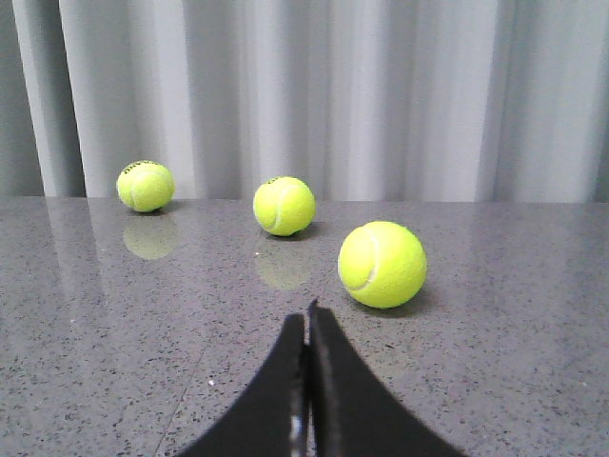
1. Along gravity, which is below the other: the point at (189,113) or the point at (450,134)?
the point at (450,134)
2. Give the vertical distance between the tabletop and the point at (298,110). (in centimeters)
12.4 cm
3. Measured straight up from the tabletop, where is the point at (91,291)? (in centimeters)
0.0 cm
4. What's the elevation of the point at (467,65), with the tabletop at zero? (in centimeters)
18.0 cm
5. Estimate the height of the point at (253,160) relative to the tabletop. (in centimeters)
5.4 cm
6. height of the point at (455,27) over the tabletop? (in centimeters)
22.5 cm
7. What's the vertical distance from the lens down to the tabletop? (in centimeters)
17.2 cm
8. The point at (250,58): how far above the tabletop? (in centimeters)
19.1 cm
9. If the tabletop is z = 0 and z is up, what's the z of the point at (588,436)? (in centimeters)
0.0 cm
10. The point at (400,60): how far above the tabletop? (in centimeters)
18.7 cm
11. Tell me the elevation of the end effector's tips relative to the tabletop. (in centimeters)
10.7 cm
